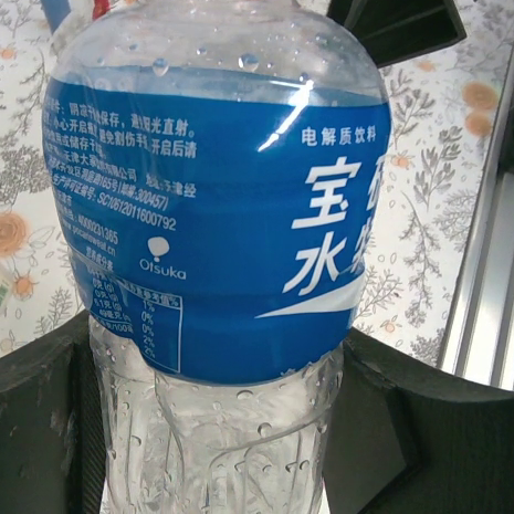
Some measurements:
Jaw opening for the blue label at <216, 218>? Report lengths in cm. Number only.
5.2
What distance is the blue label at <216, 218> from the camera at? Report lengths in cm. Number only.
6.0
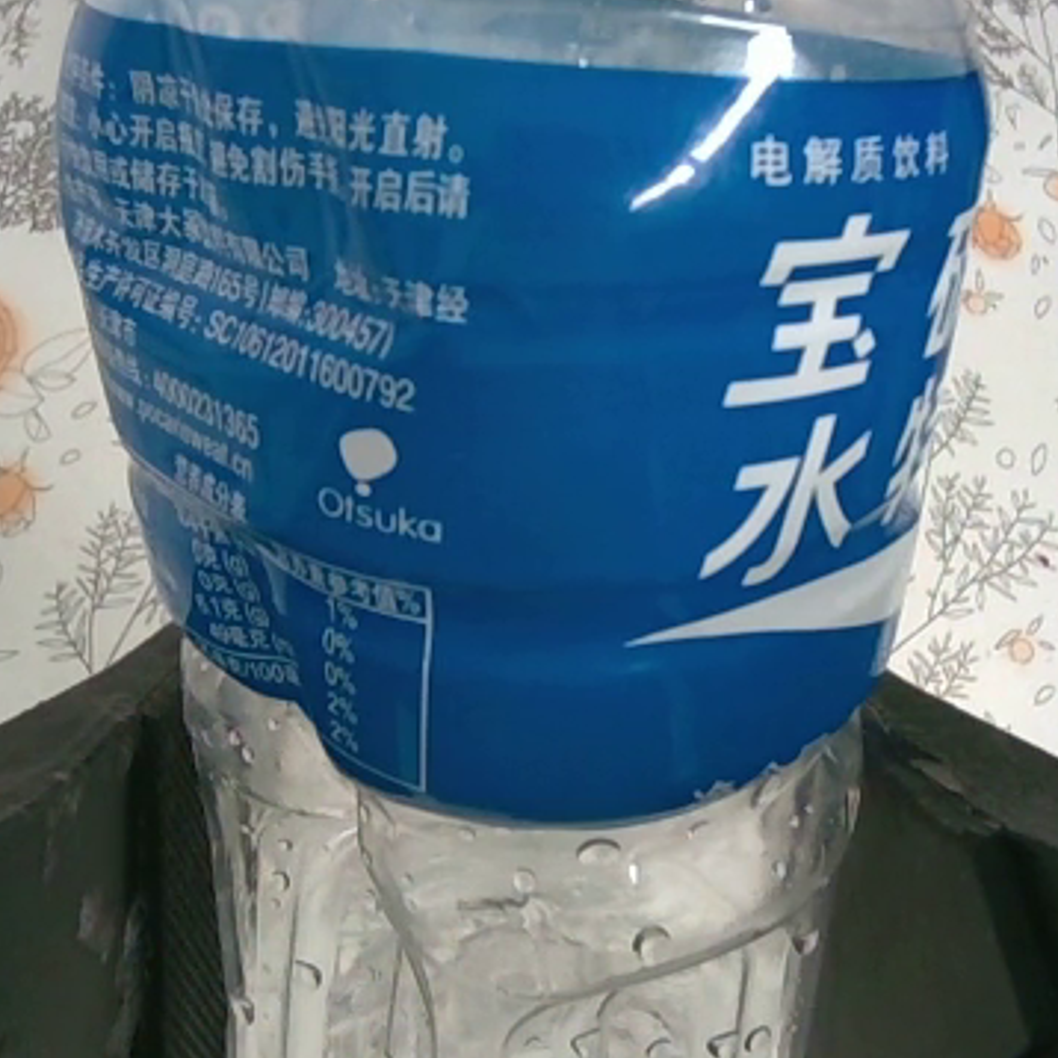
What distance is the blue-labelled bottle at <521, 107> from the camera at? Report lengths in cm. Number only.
5.7
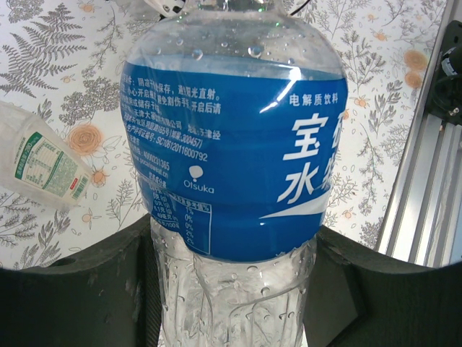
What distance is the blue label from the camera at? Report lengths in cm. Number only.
6.3
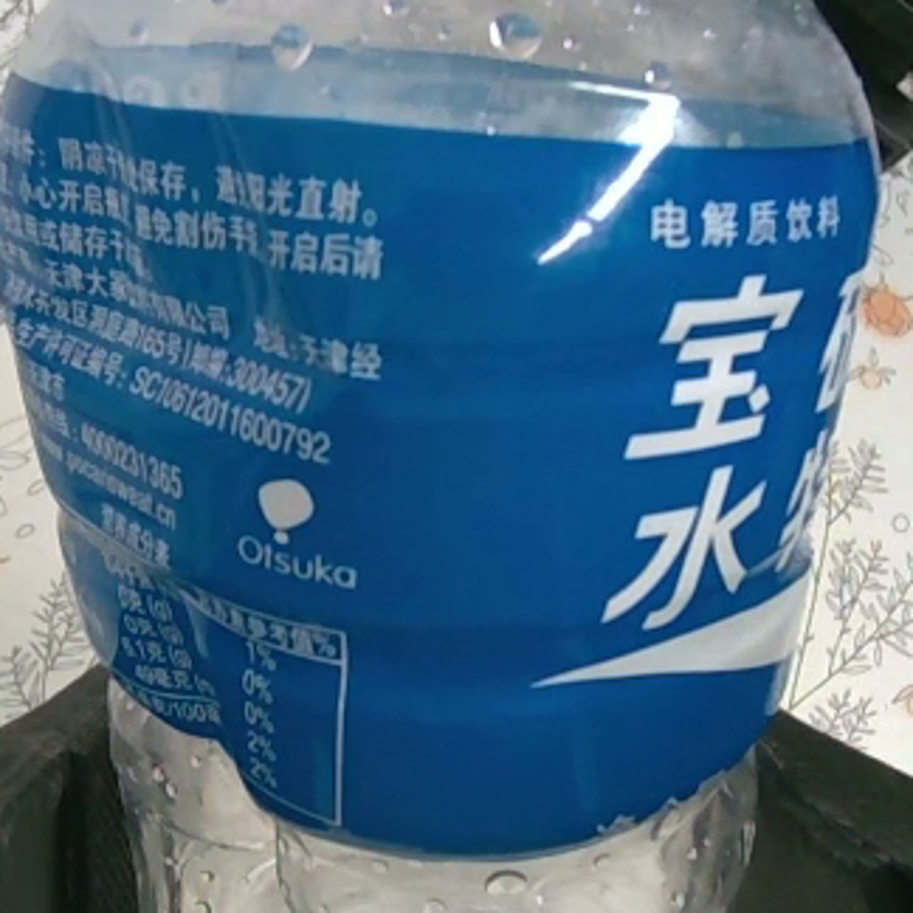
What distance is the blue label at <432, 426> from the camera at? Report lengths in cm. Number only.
6.0
